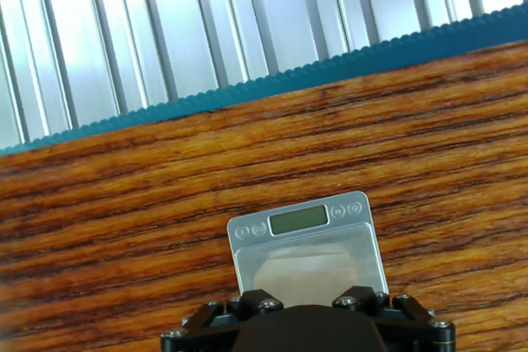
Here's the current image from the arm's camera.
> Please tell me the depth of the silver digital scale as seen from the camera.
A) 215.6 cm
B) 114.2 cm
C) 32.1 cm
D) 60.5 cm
C
